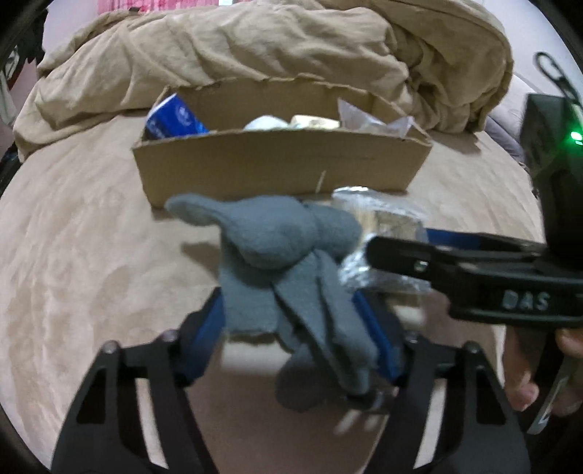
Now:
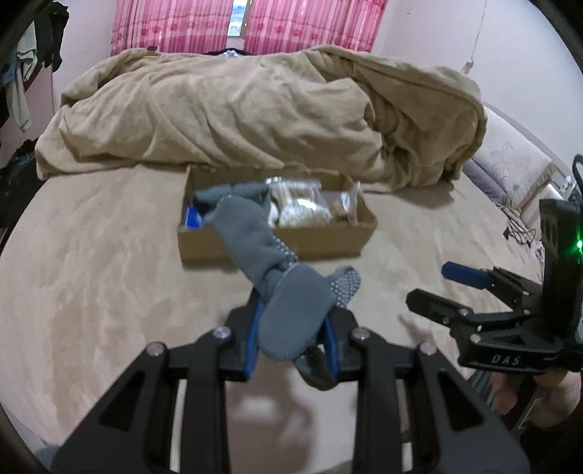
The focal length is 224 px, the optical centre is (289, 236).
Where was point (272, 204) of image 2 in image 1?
[279, 120]
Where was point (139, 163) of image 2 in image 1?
[118, 114]
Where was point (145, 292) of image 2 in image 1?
[98, 258]
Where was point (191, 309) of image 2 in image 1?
[157, 277]
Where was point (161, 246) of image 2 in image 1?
[127, 192]
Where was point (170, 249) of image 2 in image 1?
[138, 194]
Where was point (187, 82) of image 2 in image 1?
[171, 18]
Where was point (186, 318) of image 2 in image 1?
[149, 293]
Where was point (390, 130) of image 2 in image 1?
[414, 63]
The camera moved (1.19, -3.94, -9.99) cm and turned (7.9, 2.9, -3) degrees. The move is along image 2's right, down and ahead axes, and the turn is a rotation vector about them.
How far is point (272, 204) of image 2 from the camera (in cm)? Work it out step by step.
Match in image 1: (279, 120)
Lens distortion: too large to triangulate
Estimated depth ≈ 29.9 cm
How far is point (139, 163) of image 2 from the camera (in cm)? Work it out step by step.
Match in image 1: (118, 114)
Lens distortion: too large to triangulate
Estimated depth ≈ 37.6 cm
